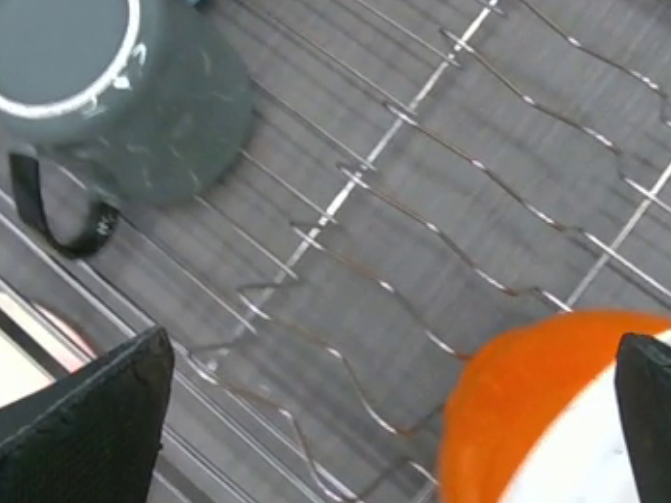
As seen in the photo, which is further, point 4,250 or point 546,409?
point 4,250

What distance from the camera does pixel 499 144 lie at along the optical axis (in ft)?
1.157

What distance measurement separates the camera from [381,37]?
377 millimetres

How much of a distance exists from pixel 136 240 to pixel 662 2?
0.281 meters

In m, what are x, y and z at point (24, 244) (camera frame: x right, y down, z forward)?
(-0.158, -0.003, 0.406)

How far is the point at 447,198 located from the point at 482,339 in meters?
0.068

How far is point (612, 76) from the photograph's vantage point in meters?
0.345

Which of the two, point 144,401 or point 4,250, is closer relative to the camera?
point 144,401

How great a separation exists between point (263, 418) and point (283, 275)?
0.068m

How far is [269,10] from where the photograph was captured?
394 millimetres

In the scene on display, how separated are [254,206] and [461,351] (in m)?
0.123

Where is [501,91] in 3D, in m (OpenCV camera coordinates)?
(0.080, -0.076, 0.357)

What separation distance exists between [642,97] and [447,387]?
0.162 meters

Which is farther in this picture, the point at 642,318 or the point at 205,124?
the point at 205,124

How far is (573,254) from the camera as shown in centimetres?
33.5

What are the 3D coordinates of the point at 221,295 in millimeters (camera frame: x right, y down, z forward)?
(-54, 21, 374)

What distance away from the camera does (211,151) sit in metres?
0.340

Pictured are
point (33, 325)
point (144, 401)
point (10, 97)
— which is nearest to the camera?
point (144, 401)

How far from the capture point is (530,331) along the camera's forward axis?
0.247 metres

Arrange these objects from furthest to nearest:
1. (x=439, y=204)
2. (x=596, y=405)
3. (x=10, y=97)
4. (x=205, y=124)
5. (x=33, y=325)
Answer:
1. (x=33, y=325)
2. (x=439, y=204)
3. (x=205, y=124)
4. (x=10, y=97)
5. (x=596, y=405)

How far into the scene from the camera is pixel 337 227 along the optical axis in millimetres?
366

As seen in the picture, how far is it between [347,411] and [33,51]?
0.195 metres

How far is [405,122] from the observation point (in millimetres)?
367
